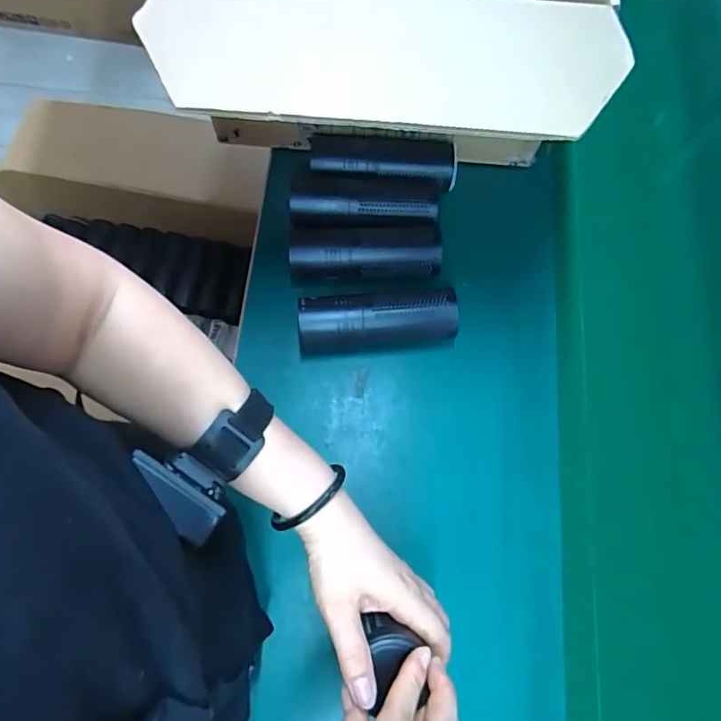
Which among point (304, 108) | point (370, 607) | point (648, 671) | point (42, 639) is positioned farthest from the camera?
point (648, 671)

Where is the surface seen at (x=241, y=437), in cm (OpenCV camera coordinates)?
(-7.5, 4.8, 32.9)

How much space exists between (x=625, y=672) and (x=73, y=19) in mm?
2101

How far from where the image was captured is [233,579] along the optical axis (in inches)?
15.59

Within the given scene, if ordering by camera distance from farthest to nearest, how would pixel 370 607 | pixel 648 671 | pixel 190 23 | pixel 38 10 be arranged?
pixel 38 10
pixel 648 671
pixel 190 23
pixel 370 607

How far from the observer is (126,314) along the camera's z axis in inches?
11.94

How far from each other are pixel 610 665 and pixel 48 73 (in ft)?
6.612

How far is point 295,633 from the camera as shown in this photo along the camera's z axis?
0.494 m

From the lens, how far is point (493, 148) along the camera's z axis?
628mm

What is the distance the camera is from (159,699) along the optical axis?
0.232 metres

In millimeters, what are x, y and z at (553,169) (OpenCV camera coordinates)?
(240, -237, 652)

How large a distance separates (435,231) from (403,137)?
12.5 cm

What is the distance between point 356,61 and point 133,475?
447mm

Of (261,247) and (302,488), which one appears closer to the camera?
(302,488)

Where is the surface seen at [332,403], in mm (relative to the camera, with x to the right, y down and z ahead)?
(-30, 45, 552)

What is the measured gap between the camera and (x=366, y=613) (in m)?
0.350

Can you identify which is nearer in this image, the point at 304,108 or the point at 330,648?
the point at 330,648

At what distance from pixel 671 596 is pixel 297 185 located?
811 mm

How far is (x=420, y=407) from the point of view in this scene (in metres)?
0.554

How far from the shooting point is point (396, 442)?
1.781 ft

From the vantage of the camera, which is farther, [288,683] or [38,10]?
[38,10]

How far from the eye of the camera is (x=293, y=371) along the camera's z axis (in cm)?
56.1

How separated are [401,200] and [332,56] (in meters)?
0.159
